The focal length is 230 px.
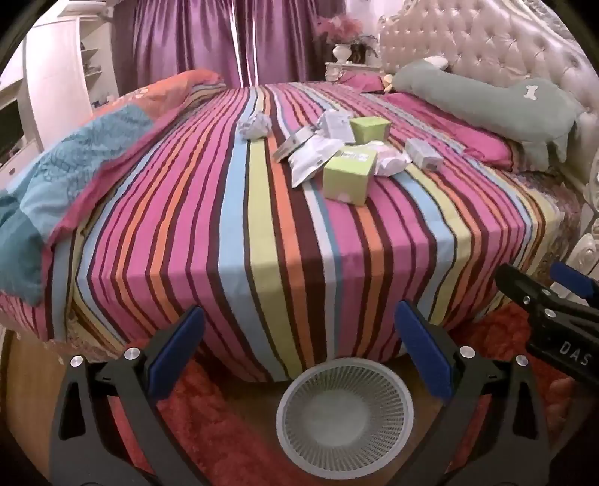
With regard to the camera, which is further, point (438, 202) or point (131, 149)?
point (131, 149)

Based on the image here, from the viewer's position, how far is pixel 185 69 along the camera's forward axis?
169.9 cm

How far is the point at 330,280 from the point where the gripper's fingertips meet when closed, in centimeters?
13.6

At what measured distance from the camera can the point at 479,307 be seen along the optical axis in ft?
1.224

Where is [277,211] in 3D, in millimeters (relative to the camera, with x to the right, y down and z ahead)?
(-29, -41, 296)

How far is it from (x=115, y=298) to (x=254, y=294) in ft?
0.697

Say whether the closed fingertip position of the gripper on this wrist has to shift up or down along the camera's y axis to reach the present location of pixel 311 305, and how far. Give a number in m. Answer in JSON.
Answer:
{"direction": "down", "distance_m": 0.042}

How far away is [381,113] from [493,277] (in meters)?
0.609

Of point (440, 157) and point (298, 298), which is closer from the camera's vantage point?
point (298, 298)

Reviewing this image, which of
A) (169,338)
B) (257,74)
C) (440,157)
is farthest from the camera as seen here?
(257,74)

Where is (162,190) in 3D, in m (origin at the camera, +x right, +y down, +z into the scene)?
(-0.250, -0.097, 0.359)

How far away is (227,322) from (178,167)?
334 millimetres

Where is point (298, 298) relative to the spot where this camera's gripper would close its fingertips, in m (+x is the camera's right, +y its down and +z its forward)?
(-0.001, 0.031, 0.140)

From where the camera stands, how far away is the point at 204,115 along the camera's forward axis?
733 mm

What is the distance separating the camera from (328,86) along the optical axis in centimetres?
111.6

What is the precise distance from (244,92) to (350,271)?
4.244 feet

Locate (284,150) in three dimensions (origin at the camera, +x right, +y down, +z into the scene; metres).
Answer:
(-0.025, -0.159, 0.372)

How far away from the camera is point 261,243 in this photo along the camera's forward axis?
26.8 cm

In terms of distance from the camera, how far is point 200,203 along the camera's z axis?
1.045ft

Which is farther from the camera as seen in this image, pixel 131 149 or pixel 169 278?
pixel 131 149

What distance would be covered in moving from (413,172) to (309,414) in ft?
1.936

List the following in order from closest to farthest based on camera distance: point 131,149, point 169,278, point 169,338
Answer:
point 169,338 → point 169,278 → point 131,149

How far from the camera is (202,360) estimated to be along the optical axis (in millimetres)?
343

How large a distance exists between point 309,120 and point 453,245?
49.2 centimetres

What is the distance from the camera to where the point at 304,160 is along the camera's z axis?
0.318 meters

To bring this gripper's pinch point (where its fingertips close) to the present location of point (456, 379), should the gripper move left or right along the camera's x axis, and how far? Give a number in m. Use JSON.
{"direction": "right", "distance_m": 0.053}

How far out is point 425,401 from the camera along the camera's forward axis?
481mm
